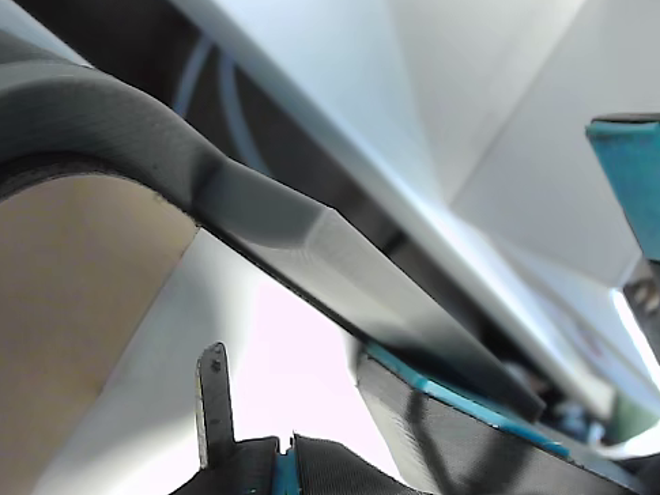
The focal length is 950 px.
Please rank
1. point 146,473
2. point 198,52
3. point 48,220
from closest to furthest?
point 48,220, point 146,473, point 198,52

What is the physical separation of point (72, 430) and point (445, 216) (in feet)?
0.78

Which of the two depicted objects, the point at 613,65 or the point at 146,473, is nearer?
the point at 146,473

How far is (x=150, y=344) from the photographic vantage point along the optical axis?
129mm

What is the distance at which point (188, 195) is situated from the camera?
0.426 ft

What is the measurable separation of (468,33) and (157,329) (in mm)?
217

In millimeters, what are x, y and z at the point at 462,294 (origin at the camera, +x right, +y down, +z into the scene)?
(55, 19, 389)

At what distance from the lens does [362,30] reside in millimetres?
281

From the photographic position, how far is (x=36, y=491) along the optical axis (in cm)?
12.2

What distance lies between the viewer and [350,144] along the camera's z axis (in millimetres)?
301

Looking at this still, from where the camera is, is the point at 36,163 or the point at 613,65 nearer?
the point at 36,163

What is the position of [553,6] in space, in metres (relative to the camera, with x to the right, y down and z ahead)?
(0.085, -0.094, 0.342)

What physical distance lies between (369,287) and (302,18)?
0.493ft

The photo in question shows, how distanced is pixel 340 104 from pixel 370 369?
147mm

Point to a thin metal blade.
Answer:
(211, 401)

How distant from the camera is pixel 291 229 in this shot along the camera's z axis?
0.398 ft

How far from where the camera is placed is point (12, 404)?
113 mm

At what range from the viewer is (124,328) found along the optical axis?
0.406 feet
